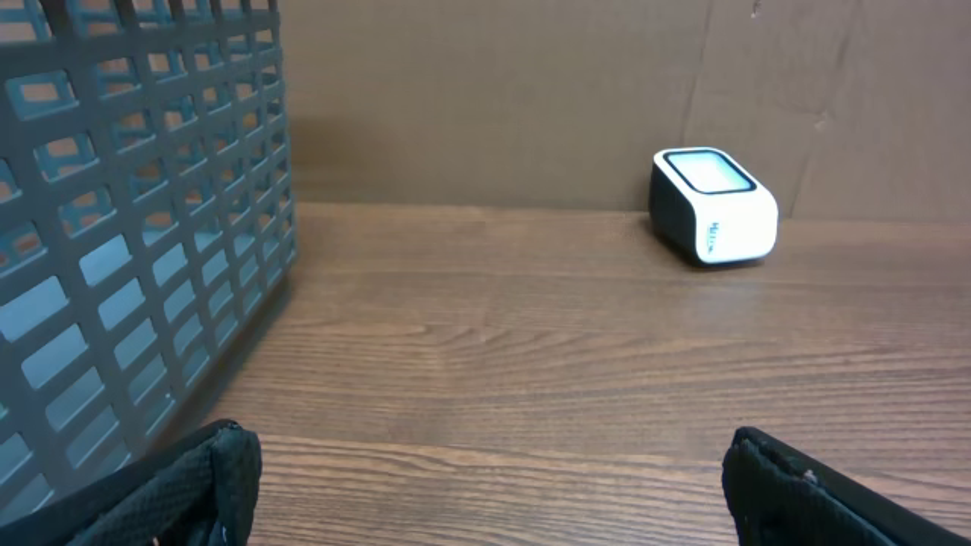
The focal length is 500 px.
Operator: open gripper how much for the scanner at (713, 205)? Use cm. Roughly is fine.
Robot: 12 centimeters
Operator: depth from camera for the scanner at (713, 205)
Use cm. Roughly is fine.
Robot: 46 centimeters
